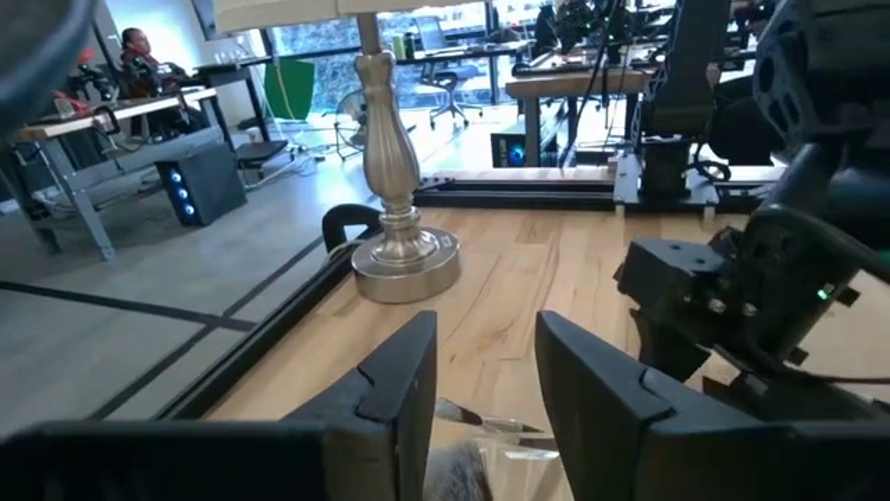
Figure out whether the lamp lies left or right of the hand. Answer: left
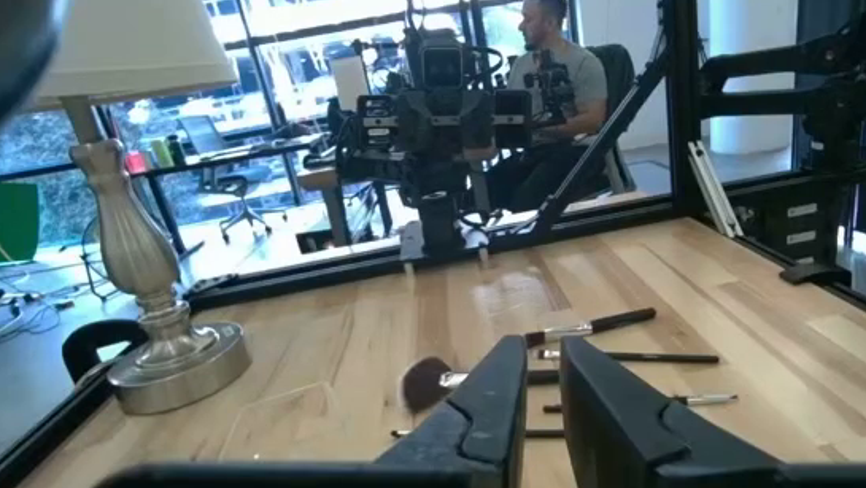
Figure out whether the makeup brush at column 623, row 320 lies left or right of the hand. Answer: right
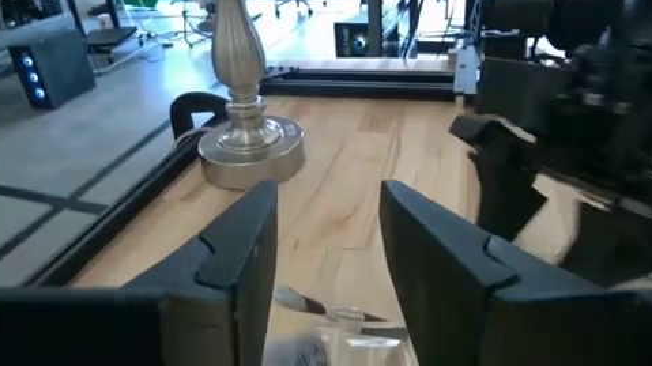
Figure out whether the lamp lies left or right of the hand. Answer: left
